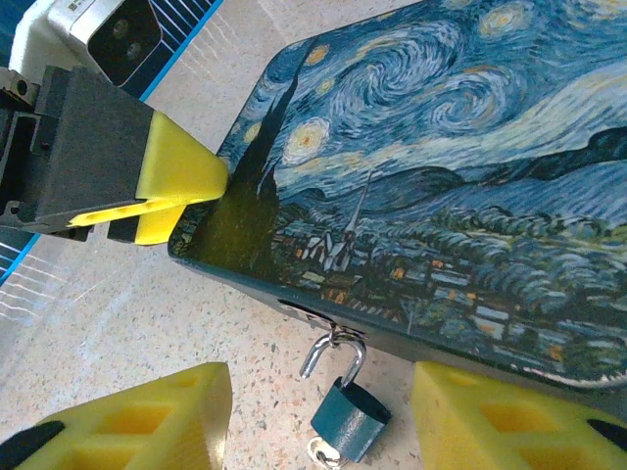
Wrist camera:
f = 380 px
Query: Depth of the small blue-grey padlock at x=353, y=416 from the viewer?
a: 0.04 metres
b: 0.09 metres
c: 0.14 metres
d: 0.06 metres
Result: c
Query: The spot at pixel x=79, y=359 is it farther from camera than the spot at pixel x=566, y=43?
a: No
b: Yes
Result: b
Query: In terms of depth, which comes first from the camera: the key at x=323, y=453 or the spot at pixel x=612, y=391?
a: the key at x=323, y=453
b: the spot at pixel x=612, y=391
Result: b
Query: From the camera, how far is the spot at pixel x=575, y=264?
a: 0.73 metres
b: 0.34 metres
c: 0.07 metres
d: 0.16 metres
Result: c
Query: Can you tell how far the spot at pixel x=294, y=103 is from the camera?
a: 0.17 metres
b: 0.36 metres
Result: a
